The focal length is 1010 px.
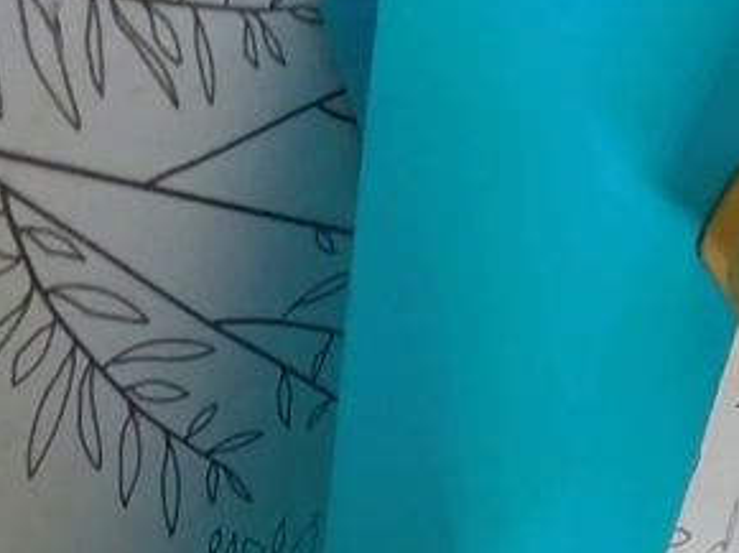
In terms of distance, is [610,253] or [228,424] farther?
[610,253]

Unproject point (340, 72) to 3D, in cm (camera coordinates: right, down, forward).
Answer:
(-0.2, -1.6, 8.2)

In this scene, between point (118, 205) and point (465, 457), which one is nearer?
point (118, 205)

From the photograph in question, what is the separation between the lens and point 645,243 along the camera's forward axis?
0.12 metres

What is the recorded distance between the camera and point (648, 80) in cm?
11.0

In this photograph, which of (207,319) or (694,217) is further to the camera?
(694,217)

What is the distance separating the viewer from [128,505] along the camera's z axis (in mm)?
81

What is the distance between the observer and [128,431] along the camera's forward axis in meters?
0.08

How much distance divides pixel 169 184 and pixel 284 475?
0.03 m

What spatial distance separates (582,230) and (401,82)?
0.03 m

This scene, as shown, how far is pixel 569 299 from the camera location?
0.11 m

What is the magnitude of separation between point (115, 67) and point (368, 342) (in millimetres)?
35

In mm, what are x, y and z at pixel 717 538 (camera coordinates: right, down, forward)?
(61, 46, 176)

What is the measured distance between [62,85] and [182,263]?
0.02 m

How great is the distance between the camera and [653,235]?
12.0 cm

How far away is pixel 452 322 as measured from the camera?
0.10 m

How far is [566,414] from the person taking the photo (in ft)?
0.39

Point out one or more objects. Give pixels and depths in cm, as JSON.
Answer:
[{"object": "paper", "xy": [597, 126], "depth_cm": 10.6}]
